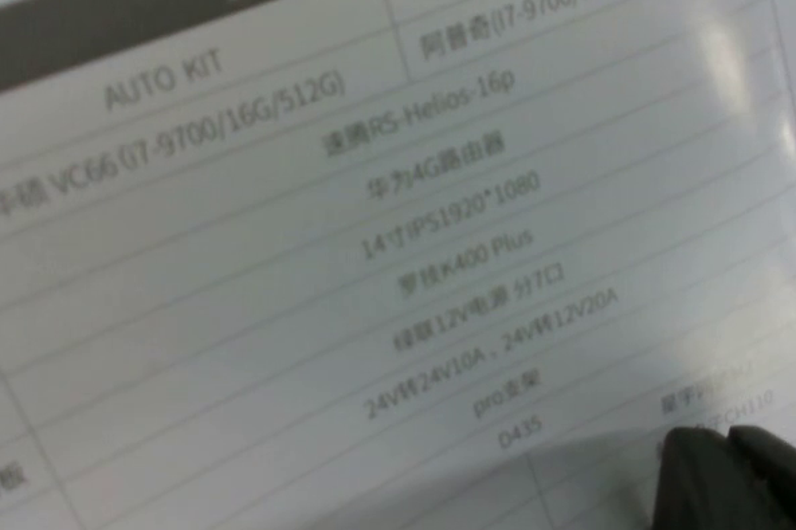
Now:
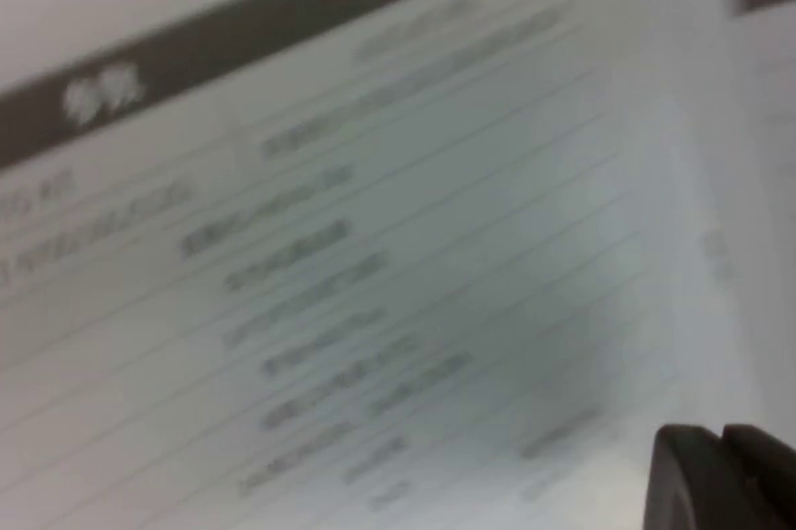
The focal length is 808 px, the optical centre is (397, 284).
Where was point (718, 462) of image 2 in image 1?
on the gripper
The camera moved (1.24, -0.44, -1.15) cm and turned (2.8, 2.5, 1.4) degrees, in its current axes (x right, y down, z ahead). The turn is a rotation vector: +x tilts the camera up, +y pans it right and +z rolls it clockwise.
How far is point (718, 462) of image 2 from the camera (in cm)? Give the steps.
Same point in image 1: it moves with the camera, so can't triangulate
Depth by eye ≈ 9.8 cm
